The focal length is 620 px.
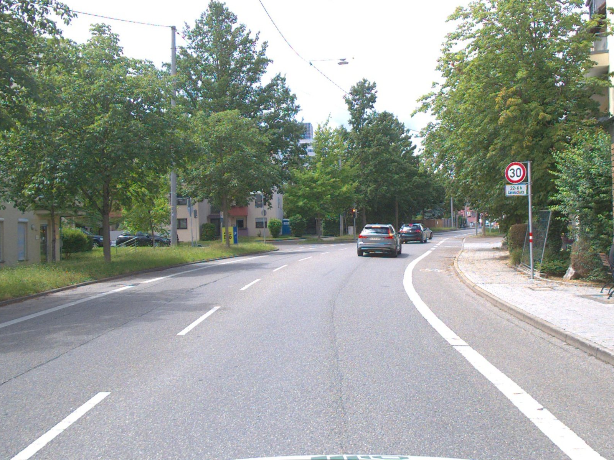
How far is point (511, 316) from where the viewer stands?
1115 cm

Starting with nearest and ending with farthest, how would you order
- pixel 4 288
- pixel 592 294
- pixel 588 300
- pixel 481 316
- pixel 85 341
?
pixel 85 341 < pixel 481 316 < pixel 588 300 < pixel 592 294 < pixel 4 288

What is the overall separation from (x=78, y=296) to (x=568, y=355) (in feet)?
37.7

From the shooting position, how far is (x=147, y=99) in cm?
2286

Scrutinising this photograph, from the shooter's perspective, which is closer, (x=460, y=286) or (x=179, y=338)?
(x=179, y=338)

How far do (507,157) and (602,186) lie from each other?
622 centimetres

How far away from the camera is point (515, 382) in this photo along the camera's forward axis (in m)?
6.21

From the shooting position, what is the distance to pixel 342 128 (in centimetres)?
7594

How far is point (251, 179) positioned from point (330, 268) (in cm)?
1511

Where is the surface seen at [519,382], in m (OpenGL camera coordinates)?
(2.17, -1.48, -6.24)

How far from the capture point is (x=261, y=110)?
65833 mm

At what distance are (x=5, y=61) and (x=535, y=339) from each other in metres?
11.0

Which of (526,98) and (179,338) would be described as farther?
(526,98)

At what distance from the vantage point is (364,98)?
73.0 meters

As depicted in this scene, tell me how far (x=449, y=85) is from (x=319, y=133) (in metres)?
40.5

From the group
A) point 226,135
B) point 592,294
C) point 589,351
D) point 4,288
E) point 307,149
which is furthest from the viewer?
point 307,149

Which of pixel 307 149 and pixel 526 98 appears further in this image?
pixel 307 149

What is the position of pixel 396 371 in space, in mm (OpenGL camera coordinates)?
(959, -1446, -6602)

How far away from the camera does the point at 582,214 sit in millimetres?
15352

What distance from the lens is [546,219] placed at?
1928 cm

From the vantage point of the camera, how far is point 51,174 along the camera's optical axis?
20.6m

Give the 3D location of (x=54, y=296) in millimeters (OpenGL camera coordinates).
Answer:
(-6208, -1554, -15470)

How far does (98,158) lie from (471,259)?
16230mm
